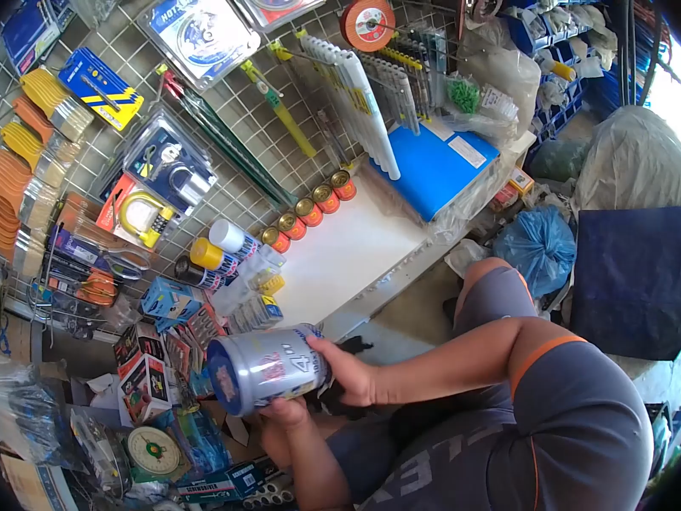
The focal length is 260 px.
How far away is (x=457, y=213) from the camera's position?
0.57 m

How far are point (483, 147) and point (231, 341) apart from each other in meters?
0.68

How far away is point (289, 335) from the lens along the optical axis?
0.36 meters

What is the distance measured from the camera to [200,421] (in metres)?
0.51

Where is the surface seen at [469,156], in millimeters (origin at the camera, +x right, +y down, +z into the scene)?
(323, -243, 562)

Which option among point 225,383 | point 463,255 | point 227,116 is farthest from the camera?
point 463,255

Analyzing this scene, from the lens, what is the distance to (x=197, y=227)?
23.52 inches

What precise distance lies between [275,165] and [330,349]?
1.438 feet

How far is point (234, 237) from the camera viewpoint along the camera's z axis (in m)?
0.56

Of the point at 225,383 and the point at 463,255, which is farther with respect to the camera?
the point at 463,255

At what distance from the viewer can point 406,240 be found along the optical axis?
62.3cm

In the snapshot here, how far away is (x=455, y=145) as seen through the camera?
57.3 cm

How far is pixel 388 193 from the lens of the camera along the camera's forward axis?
0.65m

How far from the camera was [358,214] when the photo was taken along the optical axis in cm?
68.5

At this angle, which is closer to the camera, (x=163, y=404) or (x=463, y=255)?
(x=163, y=404)

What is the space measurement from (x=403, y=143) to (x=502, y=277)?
15.71 inches

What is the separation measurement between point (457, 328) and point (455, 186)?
31.8cm

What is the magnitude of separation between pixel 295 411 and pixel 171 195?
390 mm

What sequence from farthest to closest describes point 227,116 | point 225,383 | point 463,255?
point 463,255, point 227,116, point 225,383

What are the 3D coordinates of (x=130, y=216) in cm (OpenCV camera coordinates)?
(-35.3, -6.3, 33.2)

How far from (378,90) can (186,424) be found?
3.094 feet

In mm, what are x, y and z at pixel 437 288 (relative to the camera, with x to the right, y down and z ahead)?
(349, 118, 897)
